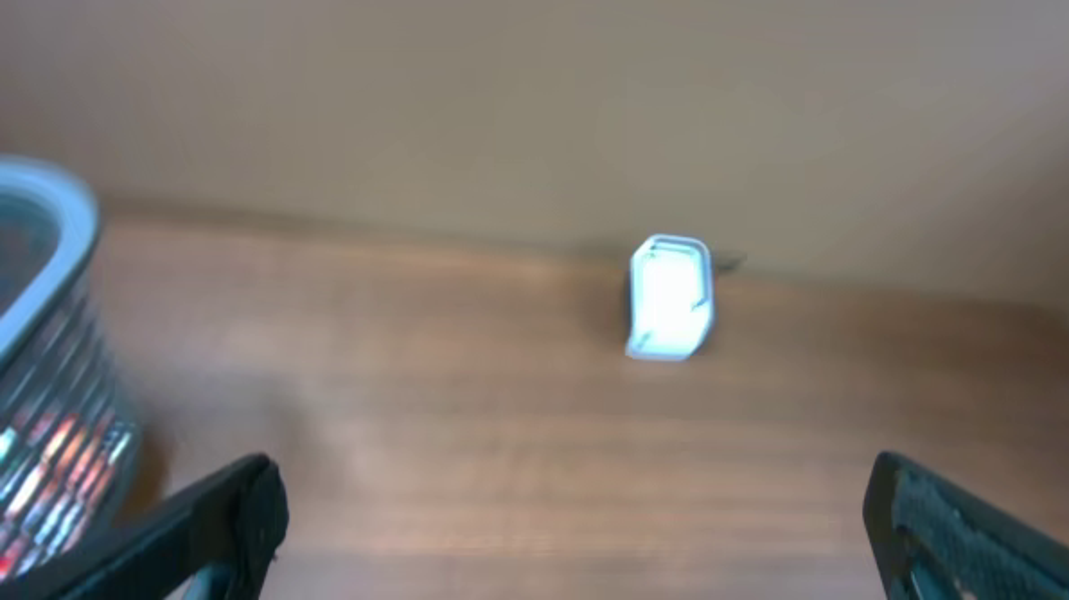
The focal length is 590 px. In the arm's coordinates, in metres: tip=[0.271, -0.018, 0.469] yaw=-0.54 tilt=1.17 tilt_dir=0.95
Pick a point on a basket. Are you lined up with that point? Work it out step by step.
Basket: pixel (69, 430)
Where the gripper would land if it went straight down: below the image
Error right in the image ≈ -0.275 m
Error up in the image ≈ 0.131 m
Image right, in the arm's axes = (cos(yaw), sin(yaw)) = (cos(-0.54), sin(-0.54)) = (0.858, -0.514)
Image up, in the arm's axes = (-sin(yaw), cos(yaw)) = (0.514, 0.858)
Move = error right × image right + error up × image up = -0.275 × (0.858, -0.514) + 0.131 × (0.514, 0.858) = (-0.169, 0.254) m
Goal = tip + move = (0.271, -0.018) + (-0.169, 0.254) = (0.102, 0.236) m
Distance to move = √((-0.169)² + 0.254²) = 0.305 m
Lined up (within 0.02 m)? 0.305 ≥ 0.02, so no
